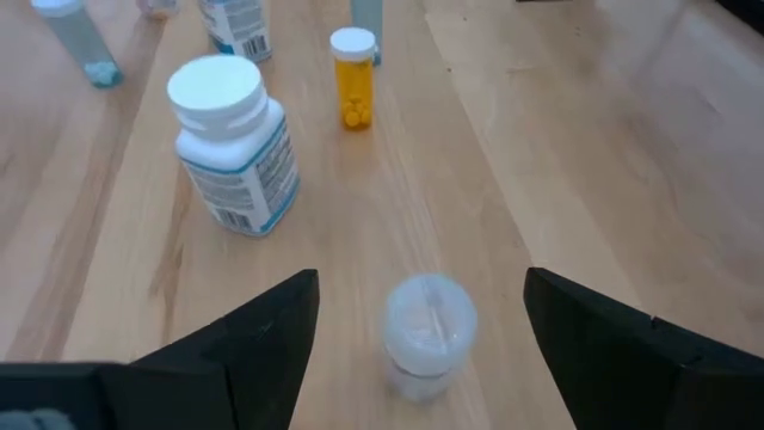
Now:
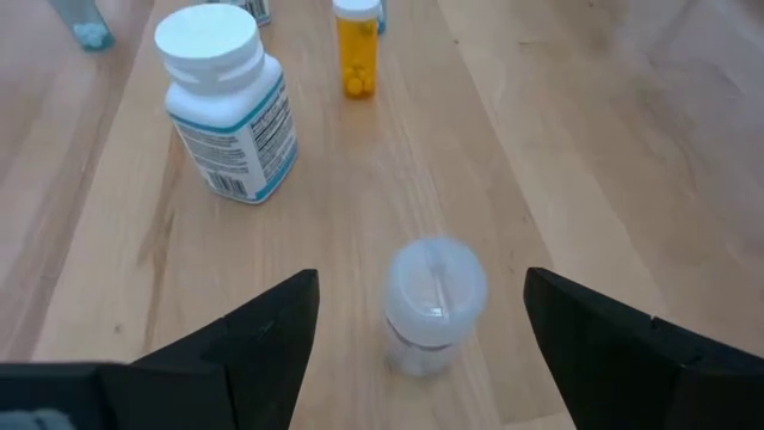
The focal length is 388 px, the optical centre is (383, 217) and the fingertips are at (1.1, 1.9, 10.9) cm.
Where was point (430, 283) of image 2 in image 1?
[427, 317]
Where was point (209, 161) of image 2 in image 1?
[217, 199]
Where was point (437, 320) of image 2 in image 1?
[433, 351]
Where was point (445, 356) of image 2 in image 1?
[441, 384]
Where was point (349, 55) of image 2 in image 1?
[346, 90]
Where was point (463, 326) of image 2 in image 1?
[458, 356]
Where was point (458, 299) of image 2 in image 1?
[453, 331]
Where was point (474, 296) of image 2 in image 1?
[467, 329]
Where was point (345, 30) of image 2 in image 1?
[342, 68]
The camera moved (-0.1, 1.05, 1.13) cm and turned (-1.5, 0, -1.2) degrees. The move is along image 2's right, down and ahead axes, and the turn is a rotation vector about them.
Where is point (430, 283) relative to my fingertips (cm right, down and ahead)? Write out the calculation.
In image 1: (427, 317)
Lens distortion: small
With the camera's turn undone = (427, 317) rotated by (1.5, 0, 1.2) degrees = (425, 307)
Parallax in y = 307 - 283 = 24 px
Pixels from centre = 307 - 217 = 90 px
Depth = (focal length * move down - pixels from centre * move ahead) / parallax = (388 * 1.05 - 90 * 1.13) / 24 = (407.4 - 101.7) / 24 = 305.7 / 24 = 12.7 cm
Right of the camera = (x - centre x) * depth / focal length = (430 - 383) * 12.7 / 388 = 1.5 cm
Down from the camera = (y - centre y) * depth / focal length = (283 - 217) * 12.7 / 388 = 2.2 cm
From the fingertips = (right, down, depth) - fingertips = (1.5, 2.2, 12.7) - (1.1, 1.9, 10.9) = (0.4, 0.3, 1.8) cm
Would closing now pinch that exact spot? no
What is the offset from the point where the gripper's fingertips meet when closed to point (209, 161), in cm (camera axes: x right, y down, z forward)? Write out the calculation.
In image 1: (217, 199)
Lens distortion: small
With the camera's turn undone = (217, 199) rotated by (1.5, 0, 1.2) degrees = (217, 185)
Parallax in y = 185 - 161 = 24 px
Pixels from centre = 185 - 217 = -32 px
Depth = (focal length * move down - pixels from centre * move ahead) / parallax = (388 * 1.05 - (-32) * 1.13) / 24 = (407.4 - (-36.16)) / 24 = 443.56 / 24 = 18.5 cm
Right of the camera = (x - centre x) * depth / focal length = (209 - 383) * 18.5 / 388 = -8.3 cm
Down from the camera = (y - centre y) * depth / focal length = (161 - 217) * 18.5 / 388 = -2.7 cm
From the fingertips = (right, down, depth) - fingertips = (-8.3, -2.7, 18.5) - (1.1, 1.9, 10.9) = (-9.4, -4.6, 7.6) cm
Would closing now pinch that exact spot? no
